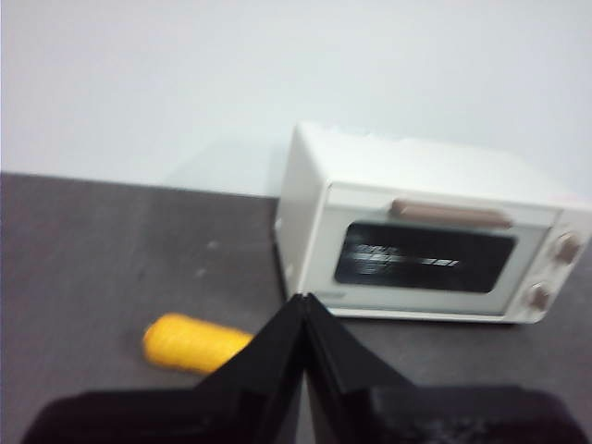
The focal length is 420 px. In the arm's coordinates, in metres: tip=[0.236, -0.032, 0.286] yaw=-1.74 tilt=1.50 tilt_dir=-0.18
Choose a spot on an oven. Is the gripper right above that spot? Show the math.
Oven: at (314, 222)
Spot straight below the gripper: below the picture
Offset right in the picture ≈ 0.034 m
Offset up in the picture ≈ 0.316 m
Picture right, in the arm's axes = (cos(yaw), sin(yaw)) = (cos(-1.74), sin(-1.74)) = (-0.168, -0.986)
Picture up, in the arm's axes = (-sin(yaw), cos(yaw)) = (0.986, -0.168)
Move = offset right · picture right + offset up · picture up = 0.034 · (-0.168, -0.986) + 0.316 · (0.986, -0.168) = (0.306, -0.087) m
Target = tip + move = (0.236, -0.032) + (0.306, -0.087) = (0.542, -0.119) m
Length of the move = √(0.306² + (-0.087)²) = 0.318 m
Lined up (within 0.02 m)? 0.318 ≥ 0.02, so no
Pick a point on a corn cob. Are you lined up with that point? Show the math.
Corn cob: at (189, 341)
Spot straight below the gripper: below the picture
Offset right in the picture ≈ -0.071 m
Offset up in the picture ≈ 0.235 m
Picture right, in the arm's axes = (cos(yaw), sin(yaw)) = (cos(-1.74), sin(-1.74)) = (-0.168, -0.986)
Picture up, in the arm's axes = (-sin(yaw), cos(yaw)) = (0.986, -0.168)
Move = offset right · picture right + offset up · picture up = -0.071 · (-0.168, -0.986) + 0.235 · (0.986, -0.168) = (0.244, 0.031) m
Target = tip + move = (0.236, -0.032) + (0.244, 0.031) = (0.480, -0.001) m
Length of the move = √(0.244² + 0.031²) = 0.246 m
Lined up (within 0.02 m)? 0.246 ≥ 0.02, so no
